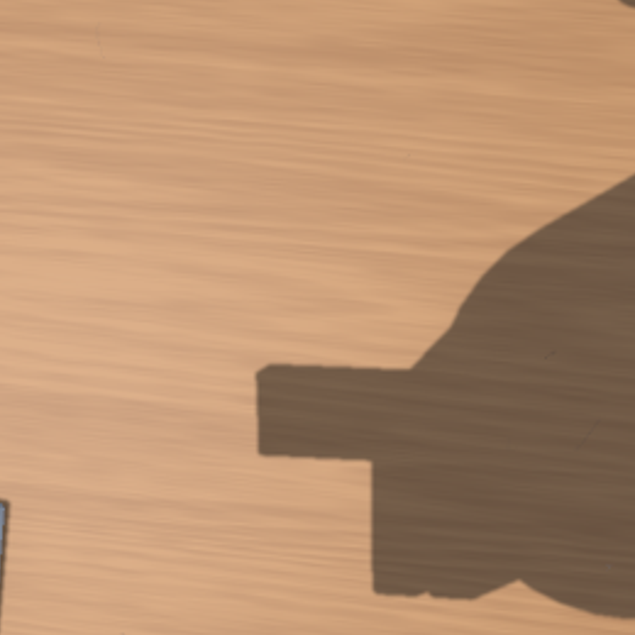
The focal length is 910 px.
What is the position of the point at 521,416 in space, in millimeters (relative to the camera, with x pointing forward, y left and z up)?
(153, -34, -17)

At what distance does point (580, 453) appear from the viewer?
153 millimetres

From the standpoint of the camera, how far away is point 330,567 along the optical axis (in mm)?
157

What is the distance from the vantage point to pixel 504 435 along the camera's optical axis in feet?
0.504

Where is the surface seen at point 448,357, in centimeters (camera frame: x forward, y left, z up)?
(15.2, -2.1, -0.7)

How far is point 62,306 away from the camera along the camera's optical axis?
0.503ft

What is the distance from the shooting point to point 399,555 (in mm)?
157

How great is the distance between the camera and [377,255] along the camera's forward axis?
0.494ft

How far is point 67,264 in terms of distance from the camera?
0.500ft

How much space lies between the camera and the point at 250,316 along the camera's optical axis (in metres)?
0.152

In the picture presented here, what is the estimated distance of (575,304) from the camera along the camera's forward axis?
0.494ft
